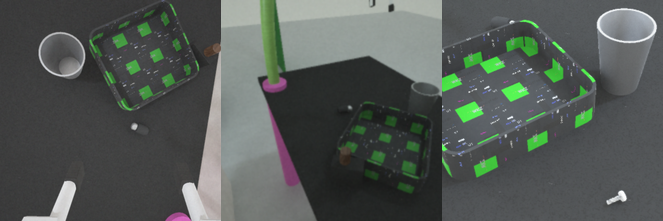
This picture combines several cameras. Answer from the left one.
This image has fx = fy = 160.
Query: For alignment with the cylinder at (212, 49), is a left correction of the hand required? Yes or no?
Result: no
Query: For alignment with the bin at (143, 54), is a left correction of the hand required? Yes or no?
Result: no
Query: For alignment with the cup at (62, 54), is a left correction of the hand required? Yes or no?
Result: yes
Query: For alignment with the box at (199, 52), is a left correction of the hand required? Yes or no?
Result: no
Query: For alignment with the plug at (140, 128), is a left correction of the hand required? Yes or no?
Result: no
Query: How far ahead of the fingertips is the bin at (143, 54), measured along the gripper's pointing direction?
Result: About 35.9 centimetres, forward only.
